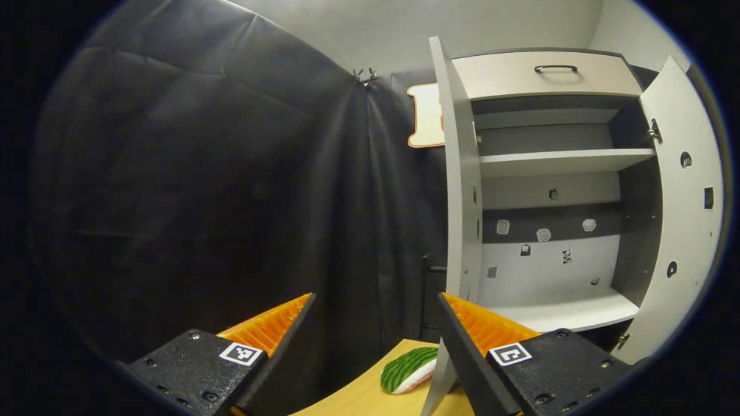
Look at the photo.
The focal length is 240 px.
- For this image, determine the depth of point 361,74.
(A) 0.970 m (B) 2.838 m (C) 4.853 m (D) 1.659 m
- (A) 0.970 m
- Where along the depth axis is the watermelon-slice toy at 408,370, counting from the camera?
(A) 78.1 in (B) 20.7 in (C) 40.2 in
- (B) 20.7 in
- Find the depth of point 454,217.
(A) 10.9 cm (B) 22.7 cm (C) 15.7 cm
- (B) 22.7 cm
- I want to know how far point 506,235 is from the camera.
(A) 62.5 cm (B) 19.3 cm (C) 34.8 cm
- (A) 62.5 cm
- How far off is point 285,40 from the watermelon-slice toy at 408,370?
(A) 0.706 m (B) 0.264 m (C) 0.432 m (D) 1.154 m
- (D) 1.154 m
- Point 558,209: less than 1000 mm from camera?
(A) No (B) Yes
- (B) Yes
